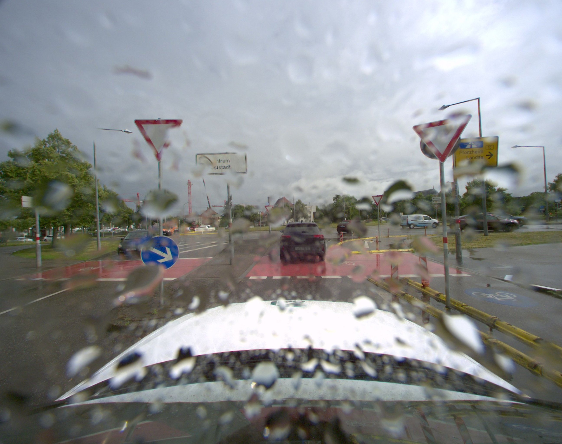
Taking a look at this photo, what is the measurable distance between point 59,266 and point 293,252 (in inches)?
470

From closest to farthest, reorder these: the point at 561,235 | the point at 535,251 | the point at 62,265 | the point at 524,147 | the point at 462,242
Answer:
the point at 524,147 < the point at 535,251 < the point at 62,265 < the point at 462,242 < the point at 561,235

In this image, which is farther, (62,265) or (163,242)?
(62,265)

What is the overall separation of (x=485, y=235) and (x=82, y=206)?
112 ft

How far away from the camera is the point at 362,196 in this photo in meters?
15.3

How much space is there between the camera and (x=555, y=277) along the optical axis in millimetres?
4995

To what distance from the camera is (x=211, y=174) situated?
7851 millimetres

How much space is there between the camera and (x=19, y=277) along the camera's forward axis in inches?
326

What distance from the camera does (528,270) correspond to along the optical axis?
19.1ft

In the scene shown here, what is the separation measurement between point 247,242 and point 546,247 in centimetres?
1600

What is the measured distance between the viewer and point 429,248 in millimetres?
10062

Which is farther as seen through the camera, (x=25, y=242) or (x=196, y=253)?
(x=25, y=242)

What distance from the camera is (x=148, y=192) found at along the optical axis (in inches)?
2916

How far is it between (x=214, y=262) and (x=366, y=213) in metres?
13.9

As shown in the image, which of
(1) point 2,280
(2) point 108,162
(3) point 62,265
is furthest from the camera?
(3) point 62,265

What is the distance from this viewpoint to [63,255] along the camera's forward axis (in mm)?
14971

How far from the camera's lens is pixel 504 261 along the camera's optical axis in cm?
693

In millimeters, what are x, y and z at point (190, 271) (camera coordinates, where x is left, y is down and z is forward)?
(1668, 895, 3729)

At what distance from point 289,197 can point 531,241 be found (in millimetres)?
14769

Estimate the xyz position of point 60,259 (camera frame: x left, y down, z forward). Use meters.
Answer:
(13.93, 2.39, 13.07)

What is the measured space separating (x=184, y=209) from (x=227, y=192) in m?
4.23

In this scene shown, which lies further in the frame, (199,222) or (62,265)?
(62,265)

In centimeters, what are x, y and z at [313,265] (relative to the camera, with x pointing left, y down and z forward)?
(-103, 158, 758)
